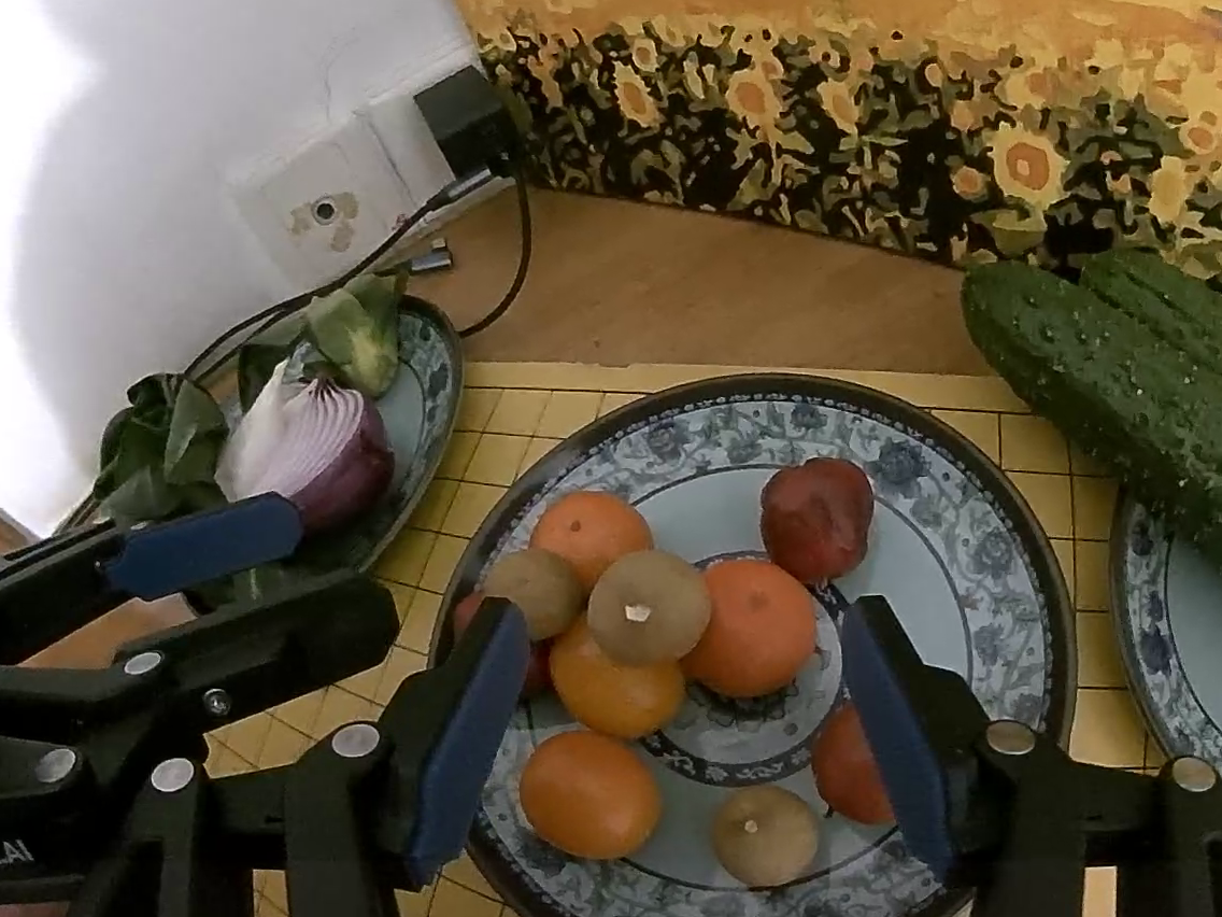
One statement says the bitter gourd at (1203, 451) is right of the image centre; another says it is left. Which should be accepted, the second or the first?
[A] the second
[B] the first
B
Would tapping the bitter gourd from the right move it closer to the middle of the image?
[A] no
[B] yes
B
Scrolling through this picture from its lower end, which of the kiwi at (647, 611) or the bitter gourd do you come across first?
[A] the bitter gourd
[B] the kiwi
B
